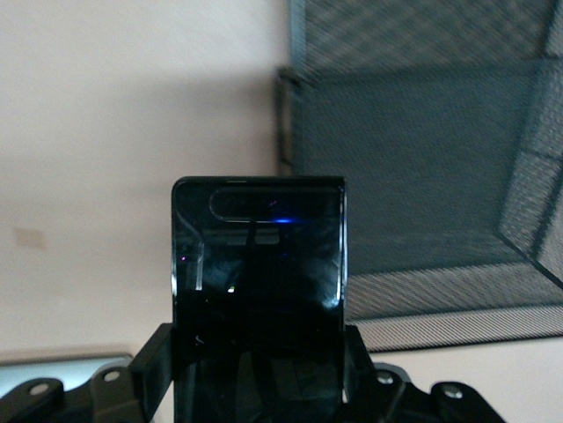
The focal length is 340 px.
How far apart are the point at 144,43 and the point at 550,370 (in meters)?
0.697

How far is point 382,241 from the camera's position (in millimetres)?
396

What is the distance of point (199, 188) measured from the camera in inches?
5.26

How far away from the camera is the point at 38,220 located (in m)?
0.357

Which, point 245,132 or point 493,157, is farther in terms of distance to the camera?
point 493,157

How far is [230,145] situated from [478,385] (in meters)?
0.520

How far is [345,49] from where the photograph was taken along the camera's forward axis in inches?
12.14

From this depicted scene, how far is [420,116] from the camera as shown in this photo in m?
0.337

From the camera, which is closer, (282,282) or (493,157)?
(282,282)

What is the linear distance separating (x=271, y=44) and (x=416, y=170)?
194 millimetres

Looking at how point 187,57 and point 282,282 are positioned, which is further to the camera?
point 187,57

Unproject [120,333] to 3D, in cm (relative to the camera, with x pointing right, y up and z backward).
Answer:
(-20.7, -15.3, -43.0)

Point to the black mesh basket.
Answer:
(423, 175)

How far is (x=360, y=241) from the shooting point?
1.297ft

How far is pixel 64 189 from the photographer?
1.131 ft

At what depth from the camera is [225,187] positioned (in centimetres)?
13.4

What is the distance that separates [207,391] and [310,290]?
2.31 inches

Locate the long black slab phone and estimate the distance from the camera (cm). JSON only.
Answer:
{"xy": [258, 256], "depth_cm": 13.5}

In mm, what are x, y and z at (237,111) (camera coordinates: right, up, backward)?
(-45, 97, -325)
